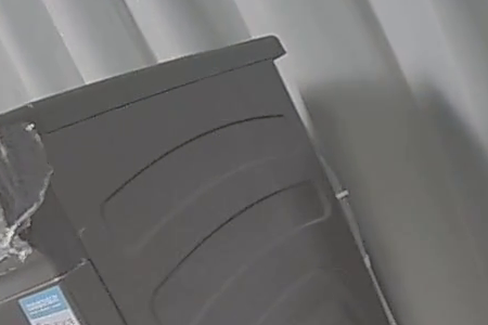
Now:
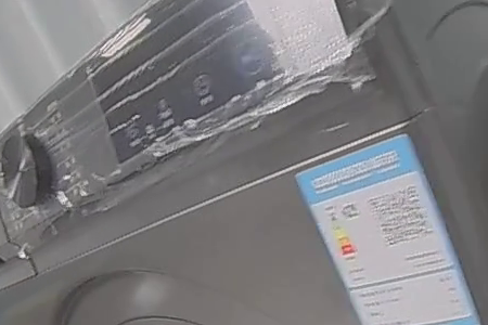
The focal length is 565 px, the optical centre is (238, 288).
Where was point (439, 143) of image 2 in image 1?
[93, 285]
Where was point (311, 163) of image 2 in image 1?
[23, 294]
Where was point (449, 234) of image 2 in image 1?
out of view
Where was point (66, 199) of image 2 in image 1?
out of view
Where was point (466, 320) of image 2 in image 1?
out of view
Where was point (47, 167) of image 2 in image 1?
out of view
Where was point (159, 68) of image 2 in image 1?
out of view
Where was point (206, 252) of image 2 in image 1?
out of view
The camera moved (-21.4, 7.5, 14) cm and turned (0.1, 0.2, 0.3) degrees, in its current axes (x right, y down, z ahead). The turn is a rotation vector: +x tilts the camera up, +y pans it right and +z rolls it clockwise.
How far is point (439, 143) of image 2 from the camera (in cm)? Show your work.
Same point in image 1: (93, 285)
Lens distortion: too large to triangulate
Depth by eye: about 27.3 cm
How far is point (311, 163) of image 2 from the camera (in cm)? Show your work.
Same point in image 1: (23, 294)
Lens distortion: too large to triangulate
Depth by eye: about 29.8 cm
